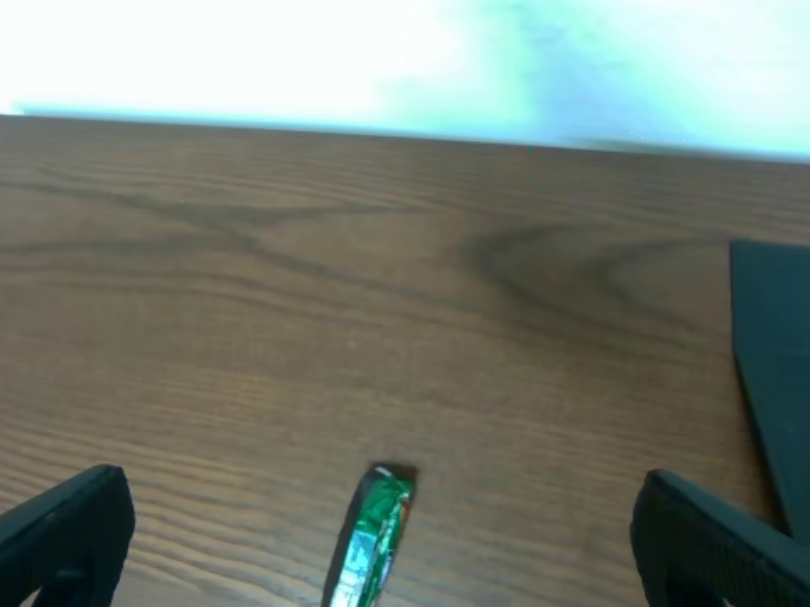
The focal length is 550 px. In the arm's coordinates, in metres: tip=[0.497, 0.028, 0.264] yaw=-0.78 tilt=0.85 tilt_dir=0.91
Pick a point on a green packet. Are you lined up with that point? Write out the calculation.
Green packet: pixel (378, 511)
Where the gripper would land, going straight down: (428, 518)
Error right in the image: about -0.028 m
Error up in the image: about 0.003 m
Image right, in the arm's axes = (cos(yaw), sin(yaw)) = (cos(-0.78), sin(-0.78)) = (0.711, -0.703)
Image up, in the arm's axes = (-sin(yaw), cos(yaw)) = (0.703, 0.711)
Move = error right * image right + error up * image up = -0.028 * (0.711, -0.703) + 0.003 * (0.703, 0.711) = (-0.018, 0.022) m
Goal = tip + move = (0.497, 0.028) + (-0.018, 0.022) = (0.479, 0.050) m
Length of the move = sqrt((-0.018)^2 + 0.022^2) = 0.028 m
Lined up (within 0.02 m)? 0.028 >= 0.02, so no
